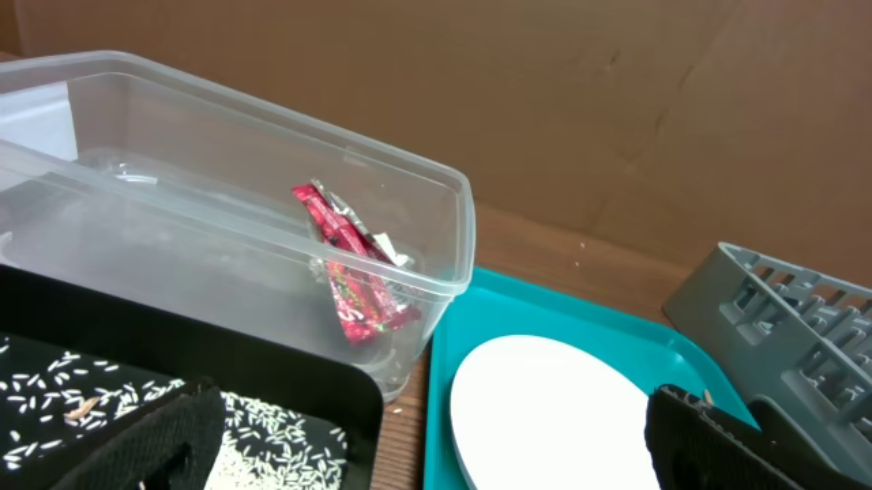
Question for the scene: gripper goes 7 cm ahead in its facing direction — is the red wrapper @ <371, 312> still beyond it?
Yes.
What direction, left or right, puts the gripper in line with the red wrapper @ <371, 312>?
Left.
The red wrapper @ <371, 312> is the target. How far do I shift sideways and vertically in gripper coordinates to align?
Left: 3.7 cm and down: 7.3 cm.
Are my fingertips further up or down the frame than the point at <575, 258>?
Down.
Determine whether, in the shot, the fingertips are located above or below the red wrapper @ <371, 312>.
Below.
